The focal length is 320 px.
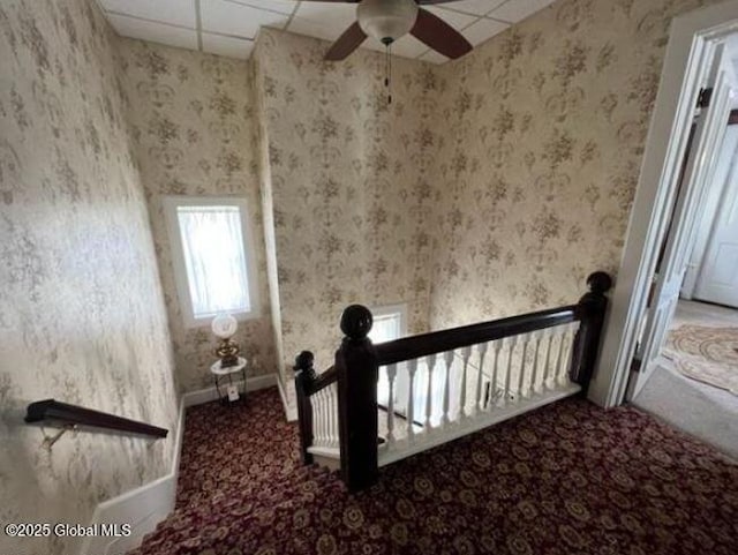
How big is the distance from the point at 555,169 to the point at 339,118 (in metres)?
1.79

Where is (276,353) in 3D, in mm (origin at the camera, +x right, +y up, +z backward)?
(-1065, -873, -3615)

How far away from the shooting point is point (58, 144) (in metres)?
1.25

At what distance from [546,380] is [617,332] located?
0.49 metres

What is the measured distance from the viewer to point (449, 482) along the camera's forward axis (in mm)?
1466

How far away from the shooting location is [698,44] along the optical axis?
4.76ft

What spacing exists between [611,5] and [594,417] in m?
2.34

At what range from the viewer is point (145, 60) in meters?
2.60

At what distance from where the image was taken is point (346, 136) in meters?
2.85

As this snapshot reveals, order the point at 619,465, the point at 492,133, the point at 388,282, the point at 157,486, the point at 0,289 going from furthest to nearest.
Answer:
the point at 388,282
the point at 492,133
the point at 157,486
the point at 619,465
the point at 0,289

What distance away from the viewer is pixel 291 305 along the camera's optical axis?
2.97 m

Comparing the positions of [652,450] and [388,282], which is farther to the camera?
[388,282]

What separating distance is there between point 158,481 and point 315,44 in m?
3.33

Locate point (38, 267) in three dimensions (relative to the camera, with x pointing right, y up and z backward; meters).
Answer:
(-1.06, 0.03, -1.01)

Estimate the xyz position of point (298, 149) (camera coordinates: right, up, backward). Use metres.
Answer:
(-0.60, 1.09, -2.68)

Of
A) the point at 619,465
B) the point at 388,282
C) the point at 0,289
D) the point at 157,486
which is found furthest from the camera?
the point at 388,282

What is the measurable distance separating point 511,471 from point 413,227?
2.38m

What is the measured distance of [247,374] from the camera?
3615 millimetres

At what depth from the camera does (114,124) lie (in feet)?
7.03

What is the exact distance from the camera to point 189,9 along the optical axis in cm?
210

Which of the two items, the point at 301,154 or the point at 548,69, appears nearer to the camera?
the point at 548,69

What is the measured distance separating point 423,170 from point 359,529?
2.98 meters

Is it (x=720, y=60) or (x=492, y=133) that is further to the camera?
(x=492, y=133)
